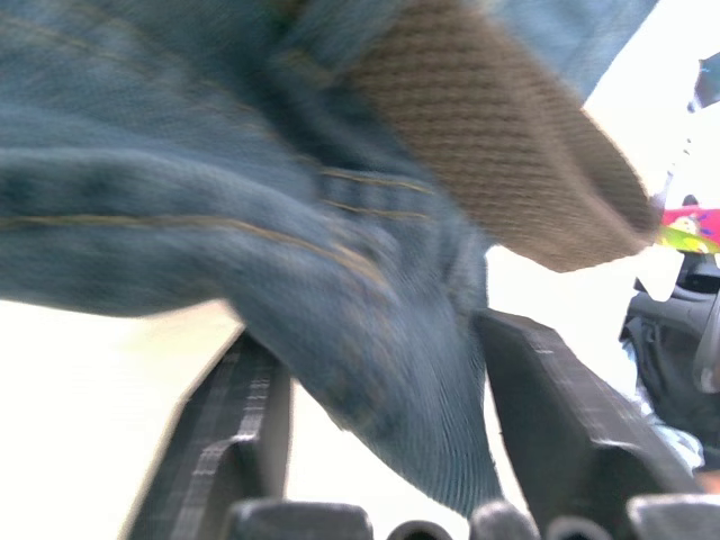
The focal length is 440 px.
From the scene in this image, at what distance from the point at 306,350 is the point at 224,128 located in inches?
1.77

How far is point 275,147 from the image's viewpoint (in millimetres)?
88

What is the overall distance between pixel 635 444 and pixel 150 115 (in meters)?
0.087

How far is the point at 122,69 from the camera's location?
71 millimetres

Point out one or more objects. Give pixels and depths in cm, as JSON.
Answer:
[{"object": "belt", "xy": [495, 145], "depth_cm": 9.1}]

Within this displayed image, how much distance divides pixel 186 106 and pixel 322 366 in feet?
0.169

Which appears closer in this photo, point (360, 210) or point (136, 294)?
point (136, 294)

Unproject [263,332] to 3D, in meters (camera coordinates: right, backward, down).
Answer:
(-0.014, -0.063, 0.009)

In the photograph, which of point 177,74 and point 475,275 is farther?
point 475,275

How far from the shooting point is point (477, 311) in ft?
0.338

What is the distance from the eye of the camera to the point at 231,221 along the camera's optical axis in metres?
0.061

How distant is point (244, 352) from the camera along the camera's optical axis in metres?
0.067

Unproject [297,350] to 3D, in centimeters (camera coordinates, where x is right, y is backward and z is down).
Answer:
(-0.9, -6.3, 1.1)

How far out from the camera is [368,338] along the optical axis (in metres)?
0.066

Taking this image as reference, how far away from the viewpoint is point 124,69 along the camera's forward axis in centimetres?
7.2

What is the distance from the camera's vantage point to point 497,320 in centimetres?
9.0

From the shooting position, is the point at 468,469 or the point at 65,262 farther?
the point at 468,469

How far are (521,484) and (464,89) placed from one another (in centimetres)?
7.2
